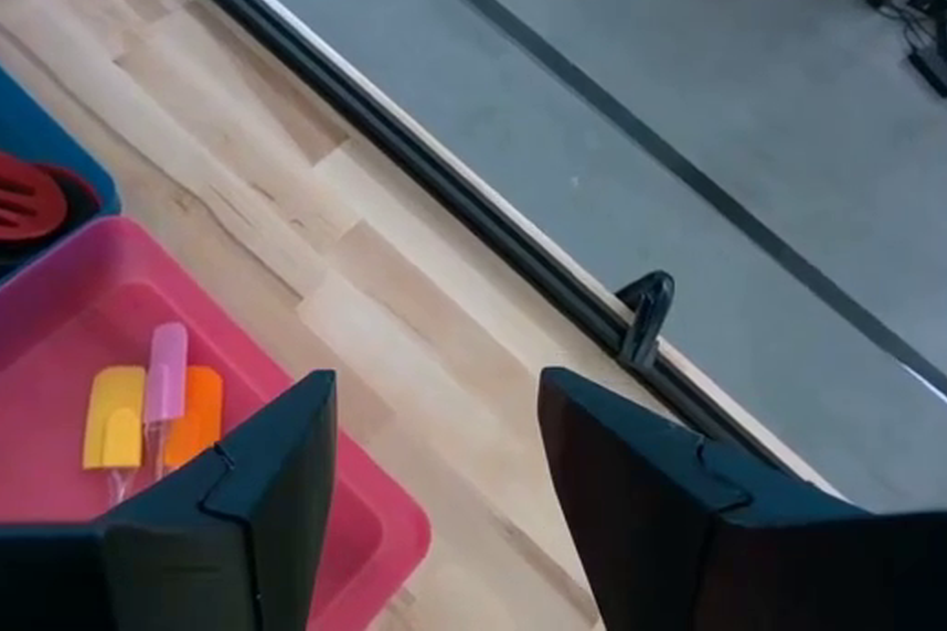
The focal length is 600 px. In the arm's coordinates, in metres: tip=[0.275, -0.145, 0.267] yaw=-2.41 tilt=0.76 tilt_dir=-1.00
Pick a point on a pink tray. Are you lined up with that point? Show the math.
Pink tray: at (342, 540)
Spot straight below the gripper: (343, 496)
Error right in the picture ≈ 0.001 m
Error up in the picture ≈ -0.026 m
Picture right, in the arm's axes = (cos(yaw), sin(yaw)) = (cos(-2.41), sin(-2.41)) = (-0.744, -0.668)
Picture up, in the arm's axes = (-sin(yaw), cos(yaw)) = (0.668, -0.744)
Move = error right * picture right + error up * picture up = 0.001 * (-0.744, -0.668) + (-0.026) * (0.668, -0.744) = (-0.018, 0.019) m
Target = tip + move = (0.275, -0.145) + (-0.018, 0.019) = (0.257, -0.126) m
Distance to move = sqrt((-0.018)^2 + 0.019^2) = 0.026 m
Lined up (within 0.02 m)? 0.026 >= 0.02, so no
